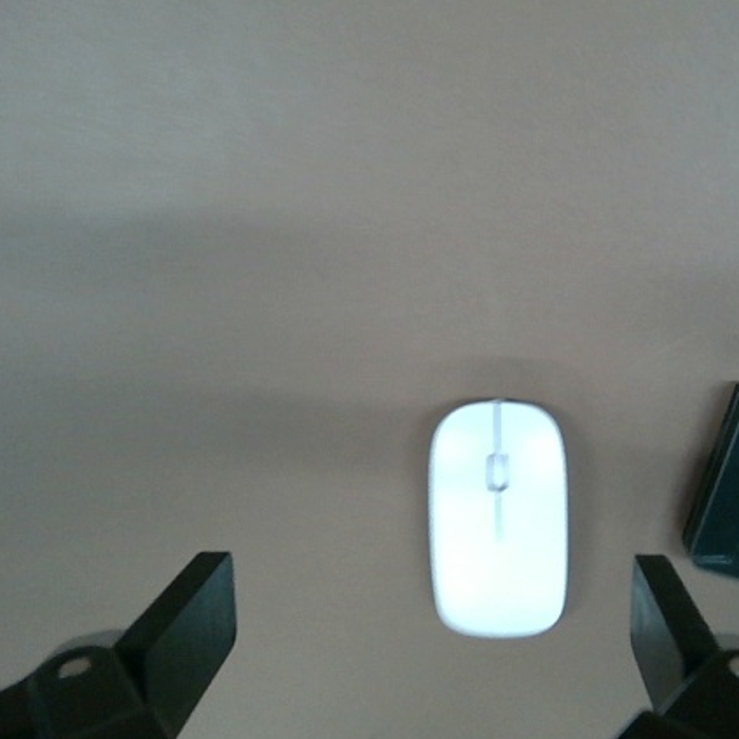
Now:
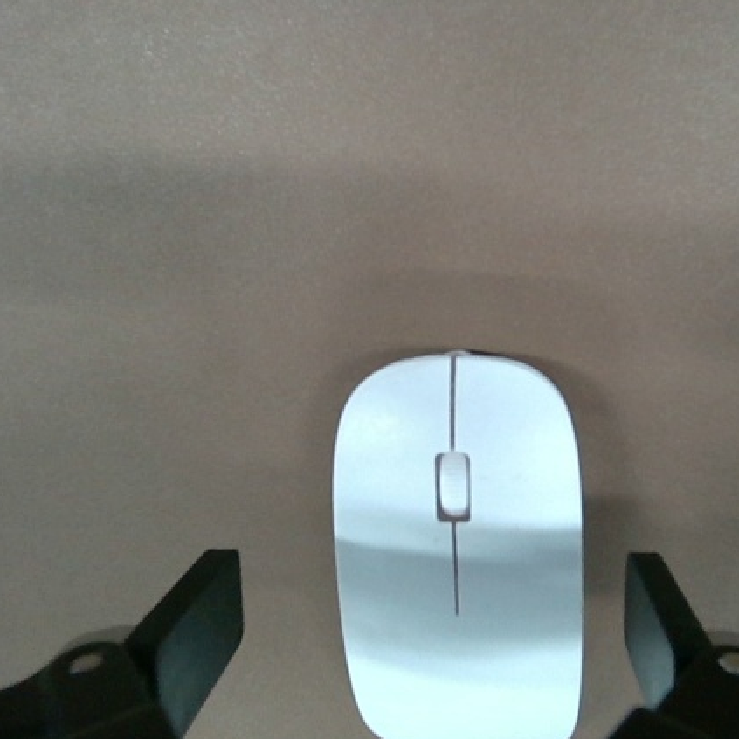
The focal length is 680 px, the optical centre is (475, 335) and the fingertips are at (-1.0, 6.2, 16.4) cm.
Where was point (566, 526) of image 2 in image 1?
[558, 494]
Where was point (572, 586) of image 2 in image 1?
[561, 527]
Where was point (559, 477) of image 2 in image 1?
[555, 467]
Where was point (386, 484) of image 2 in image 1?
[459, 471]
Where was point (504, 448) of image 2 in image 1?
[525, 451]
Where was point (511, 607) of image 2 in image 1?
[528, 538]
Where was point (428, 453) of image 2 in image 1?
[483, 454]
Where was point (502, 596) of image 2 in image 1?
[523, 532]
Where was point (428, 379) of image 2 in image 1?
[482, 415]
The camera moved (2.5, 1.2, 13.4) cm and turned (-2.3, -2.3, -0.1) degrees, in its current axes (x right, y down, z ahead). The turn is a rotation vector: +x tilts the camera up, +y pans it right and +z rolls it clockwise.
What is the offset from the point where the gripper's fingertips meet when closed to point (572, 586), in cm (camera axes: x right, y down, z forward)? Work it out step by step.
In image 1: (561, 527)
Lens distortion: small
Without the rotation = (561, 527) rotated by (2.3, 2.3, 0.1) degrees = (588, 499)
Disparity in y = 499 − 586 = -87 px
Pixels from centre = 499 − 335 = 164 px
Depth = (focal length × move down − pixels from centre × move ahead) / disparity = (680 × 1.2 − 164 × 13.4) / (-87) = (816 − 2197.6) / (-87) = -1381.6 / (-87) = 15.9 cm
Right of the camera = (x − centre x) × depth / focal length = (572 − 475) × 15.9 / 680 = 2.3 cm
Down from the camera = (y − centre y) × depth / focal length = (586 − 335) × 15.9 / 680 = 5.9 cm
From the fingertips = (right, down, depth) − fingertips = (2.3, 5.9, 15.9) − (-1.0, 6.2, 16.4) = (3.3, -0.3, -0.5) cm
Would the fingertips close on that exact spot? maybe
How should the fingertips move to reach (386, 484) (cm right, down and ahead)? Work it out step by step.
In image 1: (459, 471)
Lens distortion: small
Without the rotation = (459, 471) rotated by (2.3, 2.3, 0.1) degrees = (486, 443)
Disparity in x = 486 − 386 = 100 px
Pixels from centre = 486 − 475 = 11 px
Depth = (focal length × move right − pixels from centre × move ahead) / disparity = (680 × 2.5 − 11 × 13.4) / 100 = (1700 − 147.4) / 100 = 1552.6 / 100 = 15.5 cm
Right of the camera = (x − centre x) × depth / focal length = (386 − 475) × 15.5 / 680 = -2.0 cm
Down from the camera = (y − centre y) × depth / focal length = (484 − 335) × 15.5 / 680 = 3.4 cm
From the fingertips = (right, down, depth) − fingertips = (-2.0, 3.4, 15.5) − (-1.0, 6.2, 16.4) = (-1.0, -2.8, -0.9) cm
Would the fingertips close on that exact spot? no
